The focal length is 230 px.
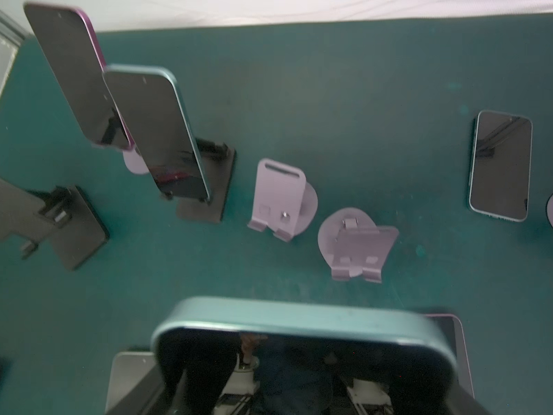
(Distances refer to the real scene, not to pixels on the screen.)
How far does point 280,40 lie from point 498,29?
1.218ft

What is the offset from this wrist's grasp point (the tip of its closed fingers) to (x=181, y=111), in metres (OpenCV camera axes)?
(-0.097, -0.134, 0.134)

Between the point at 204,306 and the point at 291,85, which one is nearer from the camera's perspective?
the point at 204,306

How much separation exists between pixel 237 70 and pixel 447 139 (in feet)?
1.179

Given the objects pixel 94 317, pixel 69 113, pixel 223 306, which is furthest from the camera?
pixel 69 113

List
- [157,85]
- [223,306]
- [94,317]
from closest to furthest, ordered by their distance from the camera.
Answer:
1. [223,306]
2. [157,85]
3. [94,317]

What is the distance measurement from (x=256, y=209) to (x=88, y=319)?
0.925ft

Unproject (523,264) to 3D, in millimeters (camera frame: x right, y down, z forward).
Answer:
(313, 68, 270)

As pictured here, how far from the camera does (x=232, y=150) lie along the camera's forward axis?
0.372 metres

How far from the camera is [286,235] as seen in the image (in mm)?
282

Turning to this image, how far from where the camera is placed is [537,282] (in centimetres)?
26.3

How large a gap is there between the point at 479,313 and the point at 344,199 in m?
0.209

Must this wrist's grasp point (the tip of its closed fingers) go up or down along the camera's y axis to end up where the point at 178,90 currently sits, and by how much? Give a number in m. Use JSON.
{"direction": "up", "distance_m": 0.148}

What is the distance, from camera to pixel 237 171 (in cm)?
36.9

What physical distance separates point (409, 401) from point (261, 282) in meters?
0.270

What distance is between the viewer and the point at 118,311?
1.143 feet

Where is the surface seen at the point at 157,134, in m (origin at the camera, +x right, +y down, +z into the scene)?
(-0.124, -0.072, 0.256)

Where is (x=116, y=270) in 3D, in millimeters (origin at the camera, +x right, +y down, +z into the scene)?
(-229, 85, 364)

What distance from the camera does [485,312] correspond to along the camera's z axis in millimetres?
267

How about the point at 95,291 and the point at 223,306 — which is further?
the point at 95,291

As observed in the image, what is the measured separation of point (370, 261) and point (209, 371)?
22.9 cm

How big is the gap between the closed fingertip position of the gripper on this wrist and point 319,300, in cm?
22.5

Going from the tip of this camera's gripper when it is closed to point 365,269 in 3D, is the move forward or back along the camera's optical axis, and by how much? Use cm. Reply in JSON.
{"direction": "forward", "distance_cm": 17.1}

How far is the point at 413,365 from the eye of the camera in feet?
0.178

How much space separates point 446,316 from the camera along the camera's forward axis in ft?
0.875

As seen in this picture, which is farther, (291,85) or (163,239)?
(291,85)

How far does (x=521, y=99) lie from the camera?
1.040ft
